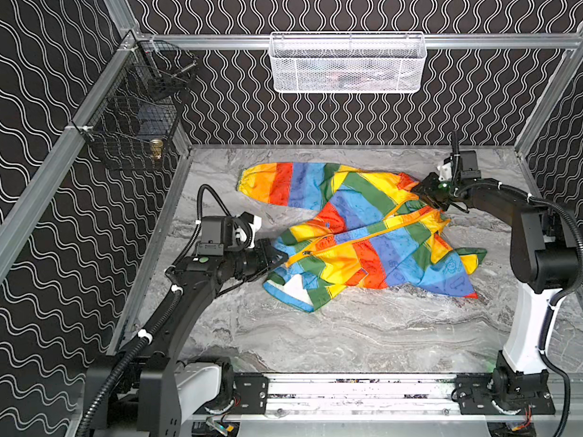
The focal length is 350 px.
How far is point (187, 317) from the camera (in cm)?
51.7
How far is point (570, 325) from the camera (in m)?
0.852
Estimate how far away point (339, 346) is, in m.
0.822
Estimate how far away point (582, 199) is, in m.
0.955
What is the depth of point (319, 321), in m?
0.857
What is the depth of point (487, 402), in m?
0.742
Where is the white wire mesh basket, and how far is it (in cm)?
(388, 68), 96.4 cm
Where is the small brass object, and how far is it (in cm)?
(156, 144), 82.3 cm
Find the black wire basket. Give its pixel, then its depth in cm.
(132, 126), 95.5 cm
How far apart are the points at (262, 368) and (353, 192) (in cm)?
51.9
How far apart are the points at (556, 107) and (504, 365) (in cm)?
79.2
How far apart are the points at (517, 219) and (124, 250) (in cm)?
92.0
